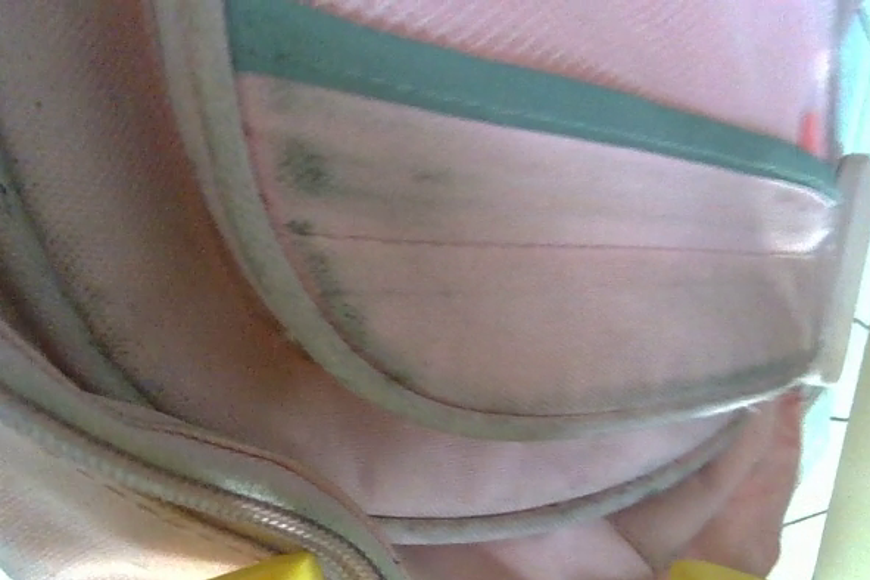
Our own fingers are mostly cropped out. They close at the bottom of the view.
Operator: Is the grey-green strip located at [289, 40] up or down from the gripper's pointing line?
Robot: To aim directly at the grey-green strip located at [289, 40], the end effector must shift, in its own frame, up.
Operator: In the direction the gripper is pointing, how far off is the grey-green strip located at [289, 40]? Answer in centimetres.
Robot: Along where the gripper points, the separation between its tips and the grey-green strip located at [289, 40] is 2.9 cm.
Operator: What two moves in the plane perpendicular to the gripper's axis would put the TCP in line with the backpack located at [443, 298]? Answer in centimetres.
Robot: The sideways and vertical offset from the gripper's axis to the backpack located at [443, 298] is 0.6 cm to the left and 3.3 cm up.
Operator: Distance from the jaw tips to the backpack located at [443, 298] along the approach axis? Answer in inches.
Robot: In the gripper's forward direction, the gap from the tips to the backpack located at [443, 298] measures 1.4 in.
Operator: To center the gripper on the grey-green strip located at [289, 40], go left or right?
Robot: Aligning the TCP with the grey-green strip located at [289, 40] requires a shift to the left.
